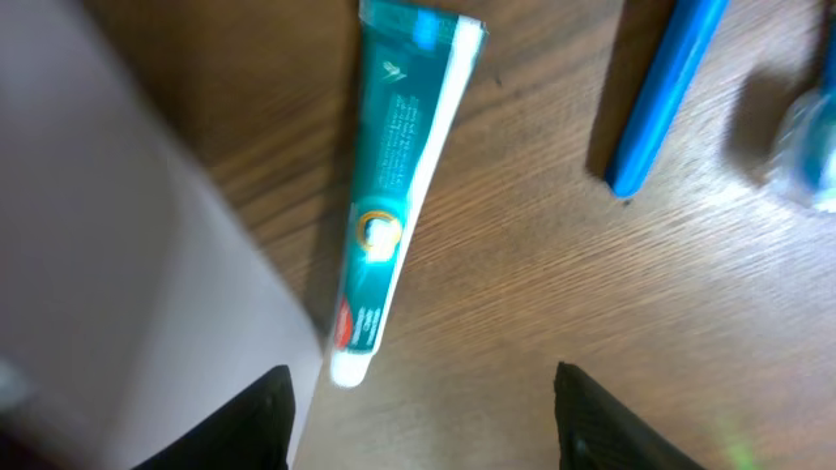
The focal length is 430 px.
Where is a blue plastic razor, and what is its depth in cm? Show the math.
Position in the image: (645, 144)
Endpoints: (643, 85), (681, 102)
Size in pixels = √((681 − 643)² + (102 − 85)²) = 42 px
Real size ≈ 1.3 cm
Distance from the camera = focal length × real size / size in pixels = 430 × 1.3 / 42 = 13.3 cm
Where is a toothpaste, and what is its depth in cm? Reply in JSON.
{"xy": [422, 41], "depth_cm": 12.1}
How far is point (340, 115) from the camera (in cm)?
14.6
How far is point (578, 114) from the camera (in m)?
0.142
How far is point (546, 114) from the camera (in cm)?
14.3
